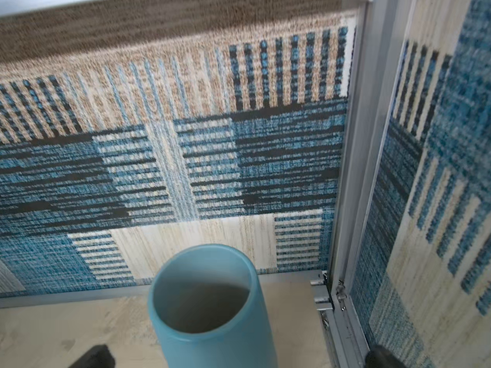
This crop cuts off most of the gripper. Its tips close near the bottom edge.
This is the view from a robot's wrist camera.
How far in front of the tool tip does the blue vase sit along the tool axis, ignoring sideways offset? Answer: I'd say 3.9 inches.
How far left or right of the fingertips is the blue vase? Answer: Close to 0.7 inches to the left.
